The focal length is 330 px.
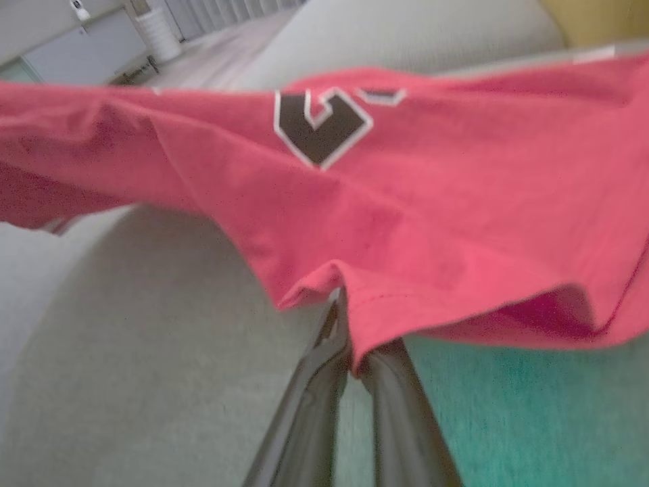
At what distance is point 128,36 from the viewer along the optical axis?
103.79 inches

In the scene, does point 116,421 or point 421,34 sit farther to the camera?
point 421,34

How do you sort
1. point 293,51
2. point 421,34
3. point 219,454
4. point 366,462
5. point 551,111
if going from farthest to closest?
1. point 293,51
2. point 421,34
3. point 551,111
4. point 219,454
5. point 366,462

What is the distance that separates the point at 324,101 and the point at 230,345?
13.5 cm

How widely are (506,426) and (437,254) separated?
0.220 ft

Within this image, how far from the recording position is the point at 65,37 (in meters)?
2.18

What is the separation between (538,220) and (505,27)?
17.86 inches

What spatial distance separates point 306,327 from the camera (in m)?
0.15

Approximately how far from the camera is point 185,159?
0.502 feet

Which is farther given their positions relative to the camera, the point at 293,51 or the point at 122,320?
the point at 293,51

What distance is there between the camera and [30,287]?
27.0 centimetres

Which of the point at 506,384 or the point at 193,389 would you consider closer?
the point at 506,384

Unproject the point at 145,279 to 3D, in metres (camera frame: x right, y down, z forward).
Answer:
(-0.115, 0.024, 0.221)

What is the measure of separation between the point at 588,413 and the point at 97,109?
0.753 ft

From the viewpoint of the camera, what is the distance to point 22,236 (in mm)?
352

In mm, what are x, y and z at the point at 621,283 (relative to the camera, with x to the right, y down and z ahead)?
(109, 14, 111)

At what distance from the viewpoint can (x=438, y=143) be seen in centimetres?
18.6

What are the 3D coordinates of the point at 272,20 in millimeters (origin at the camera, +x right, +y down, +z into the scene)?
(-436, -1902, 3017)

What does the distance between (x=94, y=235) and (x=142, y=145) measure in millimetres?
162

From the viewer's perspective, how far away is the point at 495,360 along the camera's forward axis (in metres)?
0.12

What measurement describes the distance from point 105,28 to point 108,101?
3.03 meters

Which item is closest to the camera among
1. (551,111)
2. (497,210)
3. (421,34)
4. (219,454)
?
(219,454)

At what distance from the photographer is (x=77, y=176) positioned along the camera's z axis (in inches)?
7.09
